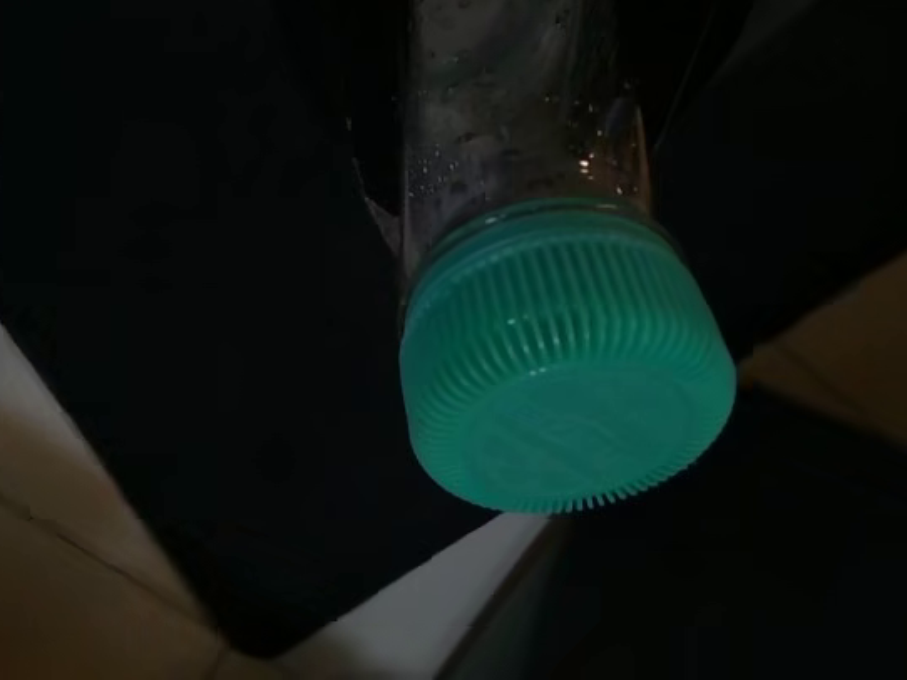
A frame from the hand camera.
**Question:** Could you tell me the width of the green ribbed cap @ (571, 374)? In mm, please.
**Answer:** 33 millimetres

